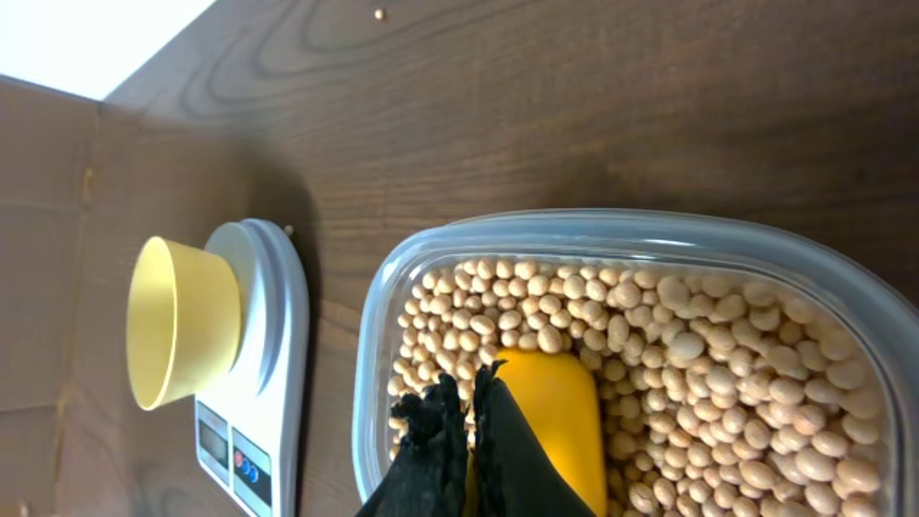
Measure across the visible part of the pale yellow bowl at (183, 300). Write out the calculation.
Physical size ≈ 9.9 cm
Edge pixels: (183, 246), (183, 395)
Size in the image = 395 - 246 = 149 px
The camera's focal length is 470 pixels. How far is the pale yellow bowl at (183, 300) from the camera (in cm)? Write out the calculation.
Distance from the camera = focal length · physical size / size in the image = 470 · 9.9 / 149 = 31.2 cm
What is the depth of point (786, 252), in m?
0.093
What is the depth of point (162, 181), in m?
0.602
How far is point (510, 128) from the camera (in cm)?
23.0
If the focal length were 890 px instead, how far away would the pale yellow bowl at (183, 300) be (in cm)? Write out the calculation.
Distance from the camera = focal length · physical size / size in the image = 890 · 9.9 / 149 = 59.1 cm
